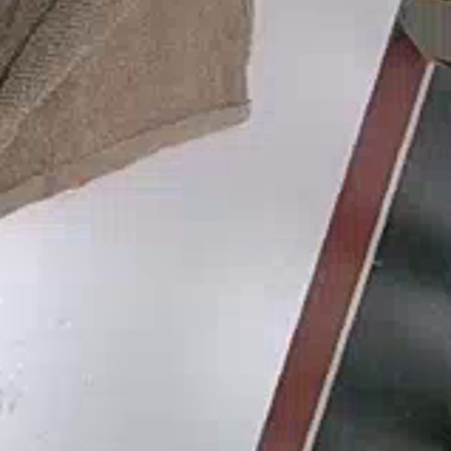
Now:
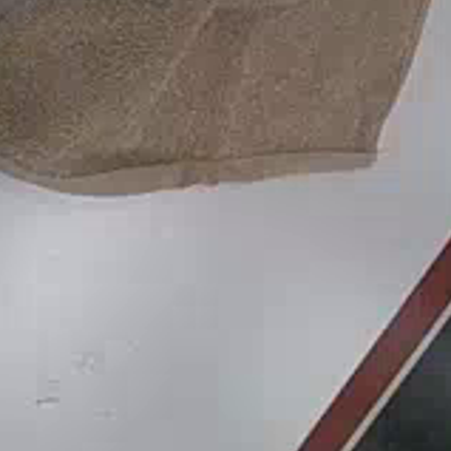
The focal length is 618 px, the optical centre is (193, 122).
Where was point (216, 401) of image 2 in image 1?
[161, 414]
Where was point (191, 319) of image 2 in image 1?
[105, 333]
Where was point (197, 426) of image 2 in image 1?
[148, 449]
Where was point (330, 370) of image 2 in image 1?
[269, 343]
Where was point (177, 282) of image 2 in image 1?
[76, 297]
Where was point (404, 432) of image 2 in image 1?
[362, 388]
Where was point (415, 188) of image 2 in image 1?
[297, 134]
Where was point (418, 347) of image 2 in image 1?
[351, 304]
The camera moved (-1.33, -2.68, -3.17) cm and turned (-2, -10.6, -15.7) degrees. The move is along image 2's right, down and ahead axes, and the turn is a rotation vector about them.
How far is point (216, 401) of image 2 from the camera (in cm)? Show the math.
Match in image 1: (161, 414)
Lens distortion: small
Without the rotation = (161, 414) rotated by (2, 10.6, 15.7) degrees = (200, 383)
Parallax in y = 383 - 401 = -18 px
Pixels from centre = 383 - 122 = 261 px
Depth = (focal length * move down - pixels from centre * move ahead) / parallax = (618 * (-2.68) - 261 * (-3.17)) / (-18) = (-1656.24 - (-827.37)) / (-18) = -828.87 / (-18) = 46.0 cm
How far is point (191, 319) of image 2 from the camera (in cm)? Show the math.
Match in image 1: (105, 333)
Lens distortion: small
Without the rotation = (105, 333) rotated by (2, 10.6, 15.7) degrees = (170, 291)
Parallax in y = 291 - 319 = -28 px
Pixels from centre = 291 - 122 = 169 px
Depth = (focal length * move down - pixels from centre * move ahead) / parallax = (618 * (-2.68) - 169 * (-3.17)) / (-28) = (-1656.24 - (-535.73)) / (-28) = -1120.51 / (-28) = 40.0 cm
